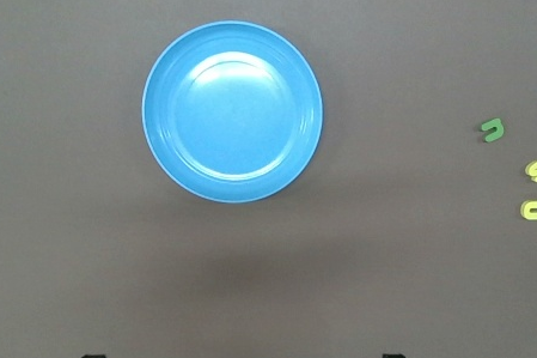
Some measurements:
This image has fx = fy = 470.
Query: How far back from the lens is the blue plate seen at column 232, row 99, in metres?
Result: It's 0.523m away.
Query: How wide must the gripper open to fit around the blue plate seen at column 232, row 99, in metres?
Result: 0.196m or so.
